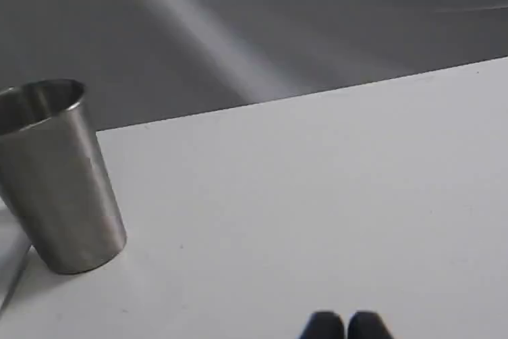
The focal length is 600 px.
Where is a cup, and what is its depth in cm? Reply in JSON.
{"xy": [46, 176], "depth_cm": 40.9}
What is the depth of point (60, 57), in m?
1.112
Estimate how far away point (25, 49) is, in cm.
109.0
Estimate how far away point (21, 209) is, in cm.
42.4
